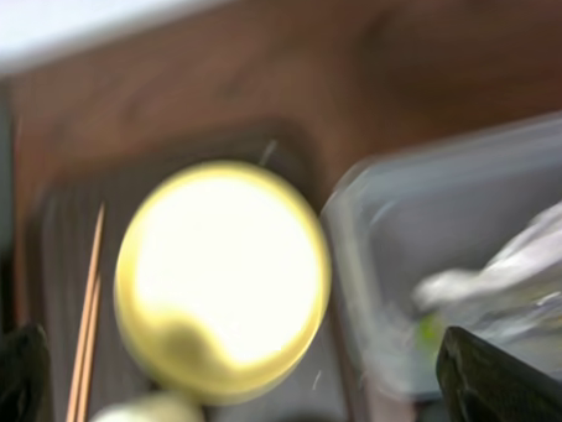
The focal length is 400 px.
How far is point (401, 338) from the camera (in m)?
0.309
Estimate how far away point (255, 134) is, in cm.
36.8
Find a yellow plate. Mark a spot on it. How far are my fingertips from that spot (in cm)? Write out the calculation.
Where the fingertips would meet: at (236, 362), depth ≈ 9.5 cm
Yellow plate: at (223, 270), depth ≈ 35.6 cm
Forward = object depth - fingertip depth = 35.6 - 9.5 = 26.1 cm
Right of the fingertips ≈ -1.2 cm
Down from the fingertips ≈ 1.4 cm
Distance = √(forward² + right² + down²) = √(26.1² + (-1.2)² + 1.4²) = 26.2 cm
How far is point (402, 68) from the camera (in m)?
0.341
